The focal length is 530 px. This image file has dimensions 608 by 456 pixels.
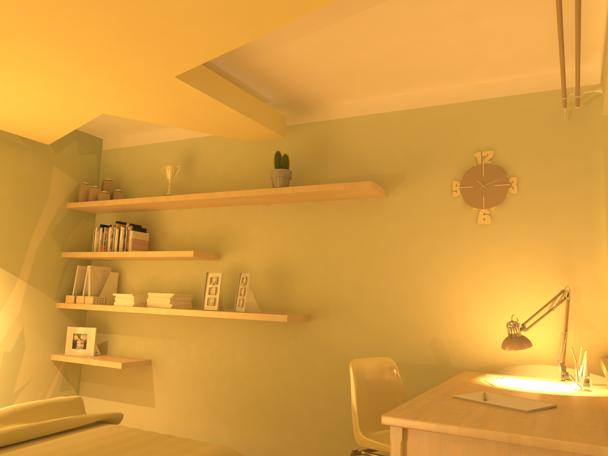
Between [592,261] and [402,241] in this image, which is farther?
[402,241]

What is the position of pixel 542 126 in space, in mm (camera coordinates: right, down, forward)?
(1350, -575, 2974)

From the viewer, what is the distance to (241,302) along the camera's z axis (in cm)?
347

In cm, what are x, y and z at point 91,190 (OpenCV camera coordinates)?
(-169, -30, 420)

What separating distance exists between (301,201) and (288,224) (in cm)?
19

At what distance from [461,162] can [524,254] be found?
65 cm

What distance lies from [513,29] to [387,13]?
2.09ft

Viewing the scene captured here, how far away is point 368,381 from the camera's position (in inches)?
105

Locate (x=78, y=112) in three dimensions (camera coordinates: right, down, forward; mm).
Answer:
(-1379, -707, 3223)

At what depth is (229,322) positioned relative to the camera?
3.75m

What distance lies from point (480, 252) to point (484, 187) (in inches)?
14.7

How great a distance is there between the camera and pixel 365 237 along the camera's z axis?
11.1 feet

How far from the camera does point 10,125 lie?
3532 mm

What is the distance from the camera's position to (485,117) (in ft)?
10.3

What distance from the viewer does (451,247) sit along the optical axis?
311 centimetres

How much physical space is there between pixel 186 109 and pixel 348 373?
1.89 m

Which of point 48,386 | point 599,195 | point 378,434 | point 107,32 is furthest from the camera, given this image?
point 48,386

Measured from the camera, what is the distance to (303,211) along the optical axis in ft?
11.8

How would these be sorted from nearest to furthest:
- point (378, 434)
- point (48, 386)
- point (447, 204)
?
point (378, 434)
point (447, 204)
point (48, 386)

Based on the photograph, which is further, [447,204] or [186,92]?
[447,204]

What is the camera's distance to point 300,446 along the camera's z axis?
3372 millimetres

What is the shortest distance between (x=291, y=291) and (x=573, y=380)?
174 cm

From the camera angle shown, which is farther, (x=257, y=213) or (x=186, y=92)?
(x=257, y=213)
